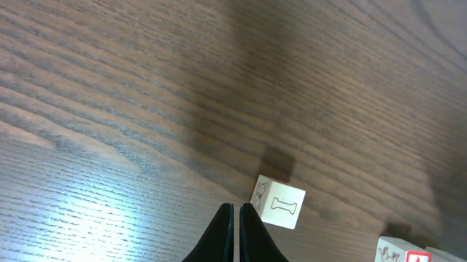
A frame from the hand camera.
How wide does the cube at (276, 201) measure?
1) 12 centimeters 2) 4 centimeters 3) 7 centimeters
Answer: 2
